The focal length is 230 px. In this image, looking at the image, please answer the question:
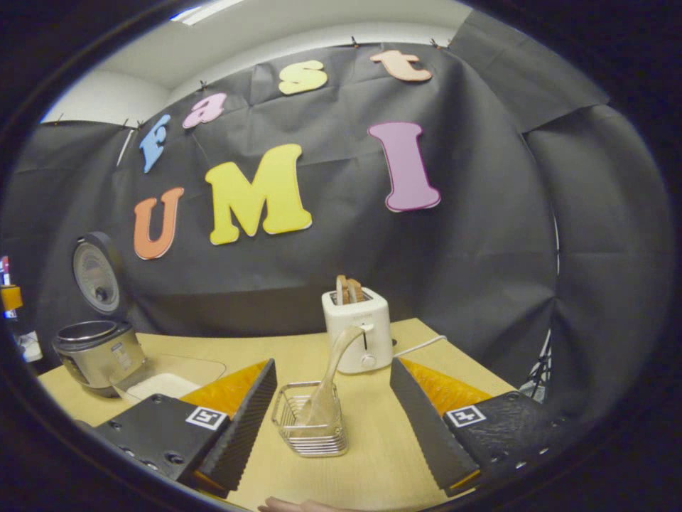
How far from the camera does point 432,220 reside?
23.71 inches

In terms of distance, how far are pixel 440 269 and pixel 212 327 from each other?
2.517 feet

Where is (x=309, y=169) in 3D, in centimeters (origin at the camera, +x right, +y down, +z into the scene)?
(-8.9, -29.3, 64.7)

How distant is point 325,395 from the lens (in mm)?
213

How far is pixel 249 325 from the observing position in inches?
26.78

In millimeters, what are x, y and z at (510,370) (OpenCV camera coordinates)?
(565, 395, 519)

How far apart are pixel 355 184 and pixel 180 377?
729mm

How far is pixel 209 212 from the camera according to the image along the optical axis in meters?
0.701

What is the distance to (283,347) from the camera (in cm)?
58.4

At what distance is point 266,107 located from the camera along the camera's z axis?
0.697 metres

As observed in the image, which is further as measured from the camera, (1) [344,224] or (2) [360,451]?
(1) [344,224]

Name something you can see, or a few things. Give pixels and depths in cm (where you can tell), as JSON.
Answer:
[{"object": "wire chopstick holder", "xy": [311, 419]}, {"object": "white toaster", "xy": [344, 320], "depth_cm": 40.5}, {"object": "wooden spoon", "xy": [332, 370], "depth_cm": 23.8}, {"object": "cooker", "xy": [94, 348]}]

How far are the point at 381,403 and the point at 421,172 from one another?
2.022 feet

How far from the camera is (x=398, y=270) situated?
63.8 cm

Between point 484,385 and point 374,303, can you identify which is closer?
point 484,385

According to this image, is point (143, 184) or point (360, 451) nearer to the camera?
point (360, 451)

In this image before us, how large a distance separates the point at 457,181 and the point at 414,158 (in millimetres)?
141

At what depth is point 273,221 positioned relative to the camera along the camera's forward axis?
0.658 m
